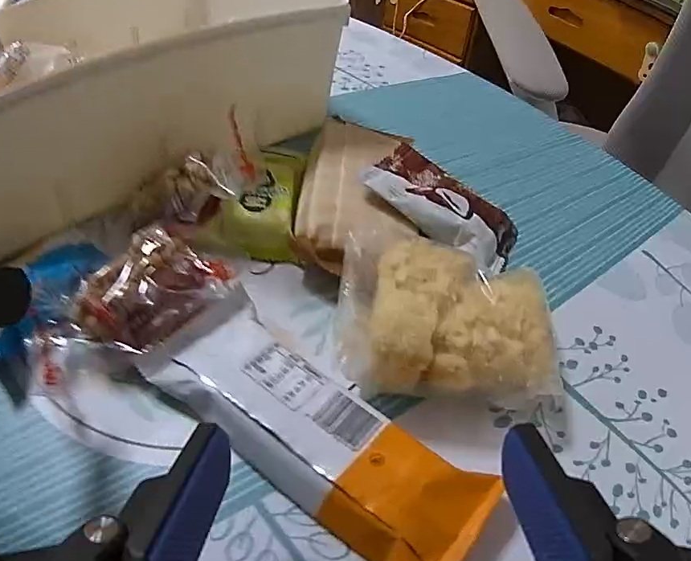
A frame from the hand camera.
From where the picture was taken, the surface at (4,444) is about 5.9in away.
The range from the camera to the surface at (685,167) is 14.1in.
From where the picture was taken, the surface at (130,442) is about 6.3in away.
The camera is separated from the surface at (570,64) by 38.6in.
